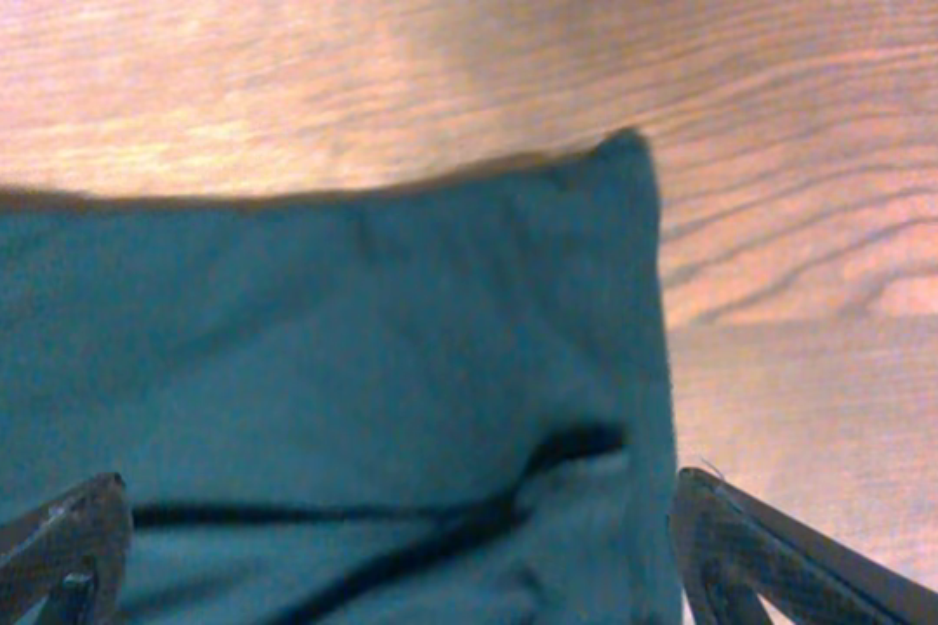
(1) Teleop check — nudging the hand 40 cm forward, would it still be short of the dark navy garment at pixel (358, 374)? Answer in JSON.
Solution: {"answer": false}
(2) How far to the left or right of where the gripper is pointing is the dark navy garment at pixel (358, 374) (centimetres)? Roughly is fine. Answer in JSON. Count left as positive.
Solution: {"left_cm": 2}
